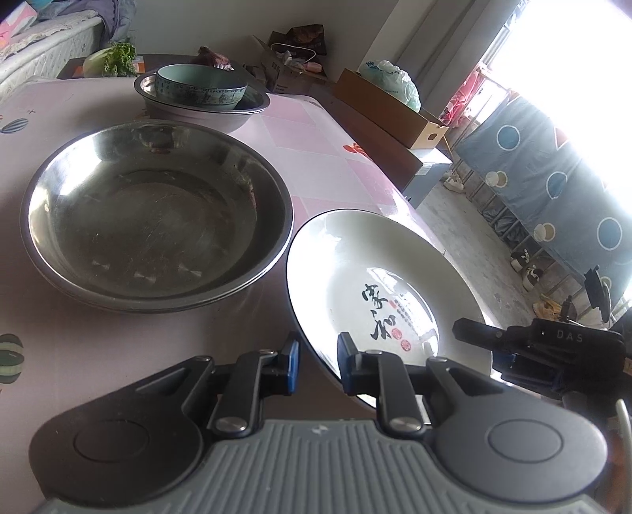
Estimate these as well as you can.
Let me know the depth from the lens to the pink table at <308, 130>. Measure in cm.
41.7 cm

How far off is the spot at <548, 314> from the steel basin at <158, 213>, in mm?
2115 mm

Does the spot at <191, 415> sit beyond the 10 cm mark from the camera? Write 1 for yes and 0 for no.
0

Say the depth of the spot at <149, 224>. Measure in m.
0.187 m

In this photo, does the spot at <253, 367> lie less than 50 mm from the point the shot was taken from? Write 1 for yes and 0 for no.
0

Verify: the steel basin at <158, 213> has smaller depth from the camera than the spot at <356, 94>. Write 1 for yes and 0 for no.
1

